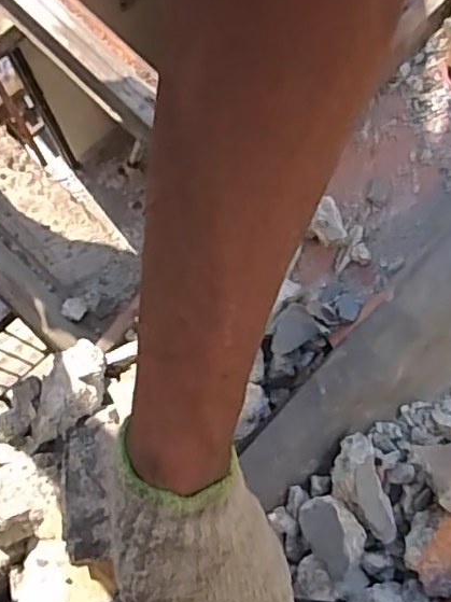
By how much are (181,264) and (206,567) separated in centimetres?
12.4

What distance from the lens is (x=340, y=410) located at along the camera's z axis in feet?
1.59

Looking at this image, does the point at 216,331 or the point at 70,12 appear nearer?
the point at 216,331

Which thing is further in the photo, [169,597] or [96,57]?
[96,57]

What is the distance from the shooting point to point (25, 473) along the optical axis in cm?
57.5

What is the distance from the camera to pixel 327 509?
1.551ft

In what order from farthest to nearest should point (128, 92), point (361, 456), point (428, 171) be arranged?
point (128, 92) > point (428, 171) > point (361, 456)

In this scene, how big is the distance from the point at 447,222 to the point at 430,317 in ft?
0.32

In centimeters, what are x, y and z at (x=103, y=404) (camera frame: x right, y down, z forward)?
(-10.7, 9.2, 57.1)

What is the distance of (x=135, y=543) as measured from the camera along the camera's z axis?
260 mm

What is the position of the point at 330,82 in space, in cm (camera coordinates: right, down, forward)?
(3.2, -6.5, 20.1)

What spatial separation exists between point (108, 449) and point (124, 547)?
261 millimetres

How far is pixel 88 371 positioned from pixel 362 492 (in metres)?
0.25

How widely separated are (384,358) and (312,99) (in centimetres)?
30.9

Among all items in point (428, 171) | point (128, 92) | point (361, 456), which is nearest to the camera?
point (361, 456)

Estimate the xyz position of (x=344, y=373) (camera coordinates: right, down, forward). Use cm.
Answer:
(8.8, 5.4, 48.2)

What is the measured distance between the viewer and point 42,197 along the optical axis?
832 millimetres

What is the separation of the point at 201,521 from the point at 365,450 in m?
0.24

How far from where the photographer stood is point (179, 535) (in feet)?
0.84

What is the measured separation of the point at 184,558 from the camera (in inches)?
10.15

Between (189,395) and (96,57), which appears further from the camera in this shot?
(96,57)

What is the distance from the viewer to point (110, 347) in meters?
0.59

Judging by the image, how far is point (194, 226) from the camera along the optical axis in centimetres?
23.1
